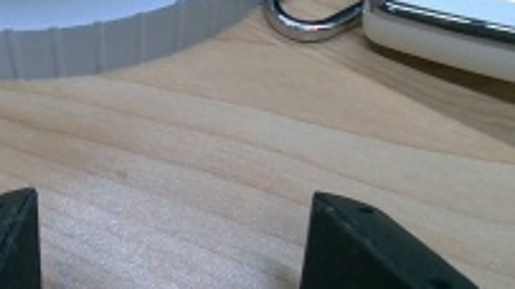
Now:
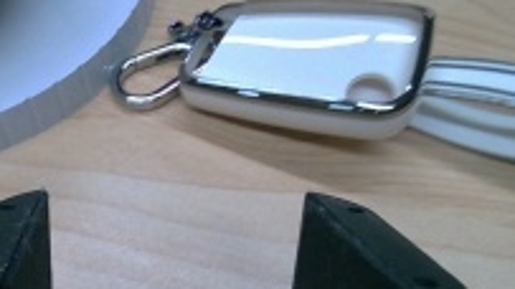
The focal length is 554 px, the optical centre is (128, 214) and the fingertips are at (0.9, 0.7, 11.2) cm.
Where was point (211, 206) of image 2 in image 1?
[399, 167]
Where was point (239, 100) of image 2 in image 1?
[450, 37]
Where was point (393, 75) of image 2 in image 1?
out of view
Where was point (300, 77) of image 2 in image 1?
out of view
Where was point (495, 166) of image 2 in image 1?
out of view
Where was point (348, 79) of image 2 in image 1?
out of view
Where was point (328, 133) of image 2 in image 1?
out of view
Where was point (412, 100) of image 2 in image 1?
out of view
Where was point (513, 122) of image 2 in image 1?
out of view
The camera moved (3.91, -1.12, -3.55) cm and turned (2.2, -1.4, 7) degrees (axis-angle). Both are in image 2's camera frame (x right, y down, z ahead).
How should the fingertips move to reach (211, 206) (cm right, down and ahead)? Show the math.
Same point in image 1: (399, 167)
Lens distortion: small
Corrected for the turn = (399, 167) rotated by (-2.2, 1.4, -7) degrees = (408, 154)
Shift in x = 408 - 211 = 197 px
Pixels from centre = 408 - 128 = 280 px
Depth = (focal length * move right - pixels from centre * move ahead) / shift = (554 * 3.91 - 280 * (-3.55)) / 197 = (2166.14 - (-994)) / 197 = 3160.14 / 197 = 16.0 cm
Right of the camera = (x - centre x) * depth / focal length = (211 - 128) * 16.0 / 554 = 2.4 cm
Down from the camera = (y - centre y) * depth / focal length = (206 - 214) * 16.0 / 554 = -0.2 cm
Offset = (right, down, depth) - fingertips = (2.4, -0.2, 16.0) - (0.9, 0.7, 11.2) = (1.5, -0.9, 4.8) cm
Is that point where the fingertips would close? no
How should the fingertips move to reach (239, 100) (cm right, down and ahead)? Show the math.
Same point in image 1: (450, 37)
Lens distortion: small
Corrected for the turn = (450, 37) rotated by (-2.2, 1.4, -7) degrees = (441, 19)
Shift in x = 441 - 239 = 202 px
Pixels from centre = 441 - 128 = 313 px
Depth = (focal length * move right - pixels from centre * move ahead) / shift = (554 * 3.91 - 313 * (-3.55)) / 202 = (2166.14 - (-1111.15)) / 202 = 3277.29 / 202 = 16.2 cm
Right of the camera = (x - centre x) * depth / focal length = (239 - 128) * 16.2 / 554 = 3.2 cm
Down from the camera = (y - centre y) * depth / focal length = (100 - 214) * 16.2 / 554 = -3.3 cm
Offset = (right, down, depth) - fingertips = (3.2, -3.3, 16.2) - (0.9, 0.7, 11.2) = (2.3, -4.0, 5.0) cm
Is that point where the fingertips would close? no
